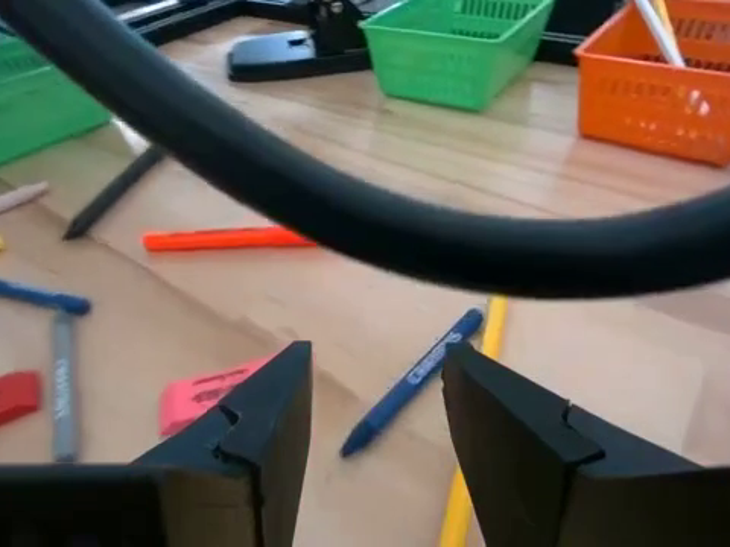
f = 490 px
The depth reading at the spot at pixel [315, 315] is 0.231 meters.
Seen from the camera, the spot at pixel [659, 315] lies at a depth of 0.224 meters.
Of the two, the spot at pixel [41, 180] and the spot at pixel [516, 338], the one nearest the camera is the spot at pixel [516, 338].
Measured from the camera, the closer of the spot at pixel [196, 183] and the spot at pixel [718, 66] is the spot at pixel [196, 183].
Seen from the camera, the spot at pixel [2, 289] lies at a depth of 0.245 meters.
